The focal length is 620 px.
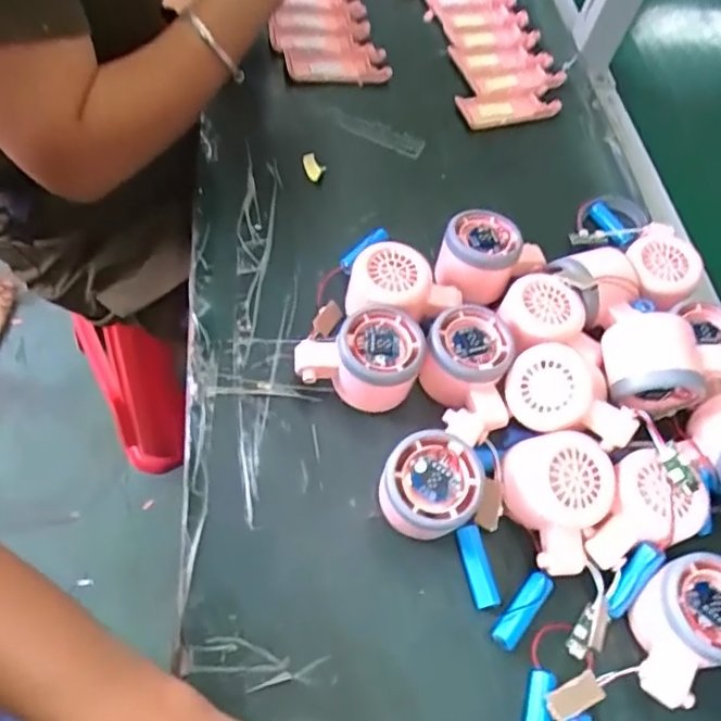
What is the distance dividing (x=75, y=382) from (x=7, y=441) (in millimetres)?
170

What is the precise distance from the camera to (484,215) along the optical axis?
1.563ft

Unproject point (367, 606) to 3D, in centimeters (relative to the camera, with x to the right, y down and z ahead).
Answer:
(0.4, 14.8, 37.6)

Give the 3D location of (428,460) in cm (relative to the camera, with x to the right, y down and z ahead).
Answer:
(4.1, 6.0, 37.3)

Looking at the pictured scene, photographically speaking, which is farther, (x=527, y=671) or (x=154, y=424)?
(x=154, y=424)

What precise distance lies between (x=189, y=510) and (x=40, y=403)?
98.7 centimetres

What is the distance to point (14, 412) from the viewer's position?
1.195 meters

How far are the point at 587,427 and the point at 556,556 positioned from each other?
0.274 feet

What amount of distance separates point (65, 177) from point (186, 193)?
0.119 m

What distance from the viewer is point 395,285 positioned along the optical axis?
0.433m

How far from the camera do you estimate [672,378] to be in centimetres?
39.7

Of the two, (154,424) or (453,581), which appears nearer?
(453,581)

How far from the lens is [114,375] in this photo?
1.093 metres

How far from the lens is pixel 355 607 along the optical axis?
375mm

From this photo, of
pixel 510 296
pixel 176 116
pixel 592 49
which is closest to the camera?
pixel 510 296

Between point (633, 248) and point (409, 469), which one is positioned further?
point (633, 248)

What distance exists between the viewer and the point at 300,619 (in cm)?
36.5

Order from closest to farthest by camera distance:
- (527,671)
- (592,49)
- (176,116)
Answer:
(527,671) → (176,116) → (592,49)

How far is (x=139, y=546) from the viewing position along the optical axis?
3.480ft

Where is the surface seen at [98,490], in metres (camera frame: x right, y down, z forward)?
(-0.467, 0.231, 1.111)

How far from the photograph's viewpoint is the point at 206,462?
0.405 m

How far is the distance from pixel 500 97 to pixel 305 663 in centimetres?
53.0

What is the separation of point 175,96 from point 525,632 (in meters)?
0.460
